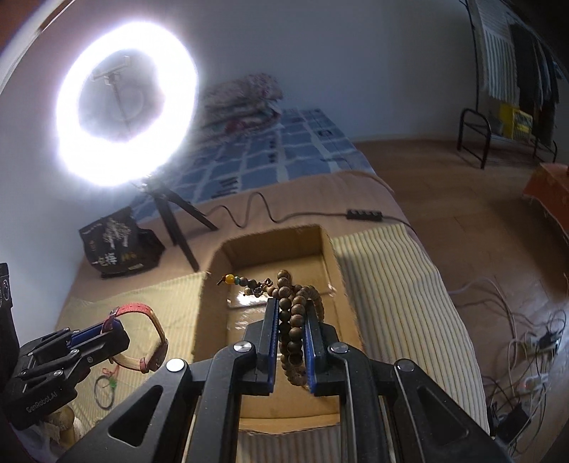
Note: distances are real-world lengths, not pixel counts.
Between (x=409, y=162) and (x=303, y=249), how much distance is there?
49.43 inches

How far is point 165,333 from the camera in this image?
1.014 ft

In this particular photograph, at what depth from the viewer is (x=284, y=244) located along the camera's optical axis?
34.3 centimetres

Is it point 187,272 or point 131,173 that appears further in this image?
point 187,272

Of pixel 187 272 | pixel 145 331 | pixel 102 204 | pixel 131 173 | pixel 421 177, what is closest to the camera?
pixel 131 173

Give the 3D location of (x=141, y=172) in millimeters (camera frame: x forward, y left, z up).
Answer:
(304, 252, 131)

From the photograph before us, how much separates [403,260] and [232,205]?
41.5cm

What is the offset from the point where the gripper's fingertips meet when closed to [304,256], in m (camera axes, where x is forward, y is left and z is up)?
(0.226, -0.029, 0.021)

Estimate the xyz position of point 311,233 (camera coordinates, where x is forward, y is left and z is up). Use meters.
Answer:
(0.326, -0.038, 0.021)

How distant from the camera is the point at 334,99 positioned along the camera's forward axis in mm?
1280

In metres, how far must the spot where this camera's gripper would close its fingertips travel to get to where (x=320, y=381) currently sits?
0.065

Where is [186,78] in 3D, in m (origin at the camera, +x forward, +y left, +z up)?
(0.217, 0.141, 0.240)

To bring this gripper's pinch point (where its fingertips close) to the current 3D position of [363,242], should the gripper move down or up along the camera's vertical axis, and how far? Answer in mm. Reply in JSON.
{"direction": "up", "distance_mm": 45}

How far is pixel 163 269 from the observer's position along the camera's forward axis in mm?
429

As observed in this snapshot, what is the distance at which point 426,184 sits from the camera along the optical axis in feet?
3.246

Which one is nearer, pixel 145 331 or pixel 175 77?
pixel 175 77

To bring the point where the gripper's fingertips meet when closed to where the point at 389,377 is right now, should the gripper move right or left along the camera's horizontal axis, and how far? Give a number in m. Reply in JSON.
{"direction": "right", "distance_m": 0.038}

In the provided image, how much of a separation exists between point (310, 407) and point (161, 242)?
502 mm

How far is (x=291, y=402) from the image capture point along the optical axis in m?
0.207

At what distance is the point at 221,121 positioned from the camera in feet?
3.084

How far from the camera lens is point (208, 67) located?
3.410 feet

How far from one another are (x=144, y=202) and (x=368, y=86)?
1586mm

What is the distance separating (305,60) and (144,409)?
1.661 meters

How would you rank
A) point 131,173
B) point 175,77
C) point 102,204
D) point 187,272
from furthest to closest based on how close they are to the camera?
1. point 102,204
2. point 187,272
3. point 131,173
4. point 175,77

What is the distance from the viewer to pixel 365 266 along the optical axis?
0.322 m

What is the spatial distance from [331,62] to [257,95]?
744 mm

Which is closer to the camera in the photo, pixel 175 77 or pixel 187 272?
pixel 175 77
